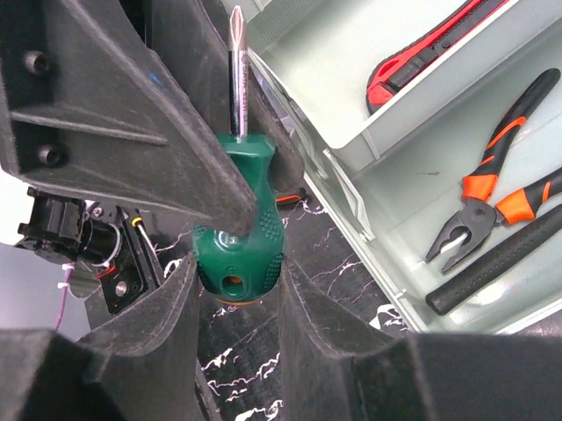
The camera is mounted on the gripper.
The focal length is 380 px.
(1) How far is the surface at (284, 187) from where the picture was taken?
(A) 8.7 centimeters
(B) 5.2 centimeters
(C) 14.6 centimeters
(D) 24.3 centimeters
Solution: C
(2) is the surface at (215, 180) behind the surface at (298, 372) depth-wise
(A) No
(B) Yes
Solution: B
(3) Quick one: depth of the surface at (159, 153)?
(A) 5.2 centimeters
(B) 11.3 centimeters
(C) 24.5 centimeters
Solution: B
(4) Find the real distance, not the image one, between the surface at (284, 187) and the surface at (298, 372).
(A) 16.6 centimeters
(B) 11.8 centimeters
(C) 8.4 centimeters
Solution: C
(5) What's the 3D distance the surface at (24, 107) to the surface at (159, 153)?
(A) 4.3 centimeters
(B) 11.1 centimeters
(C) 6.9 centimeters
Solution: A
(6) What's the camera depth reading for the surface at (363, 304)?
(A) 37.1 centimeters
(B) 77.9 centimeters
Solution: A
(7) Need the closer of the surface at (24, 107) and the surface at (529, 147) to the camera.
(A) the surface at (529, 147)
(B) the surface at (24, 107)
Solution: B
